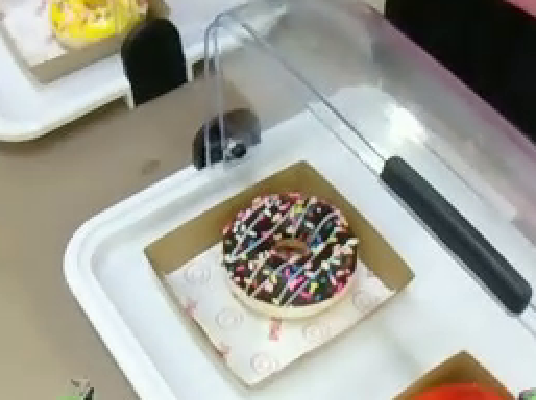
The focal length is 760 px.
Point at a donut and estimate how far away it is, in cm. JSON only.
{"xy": [286, 248], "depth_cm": 51.9}
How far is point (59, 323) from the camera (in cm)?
51.4
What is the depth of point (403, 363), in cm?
49.7
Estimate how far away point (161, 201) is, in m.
0.55
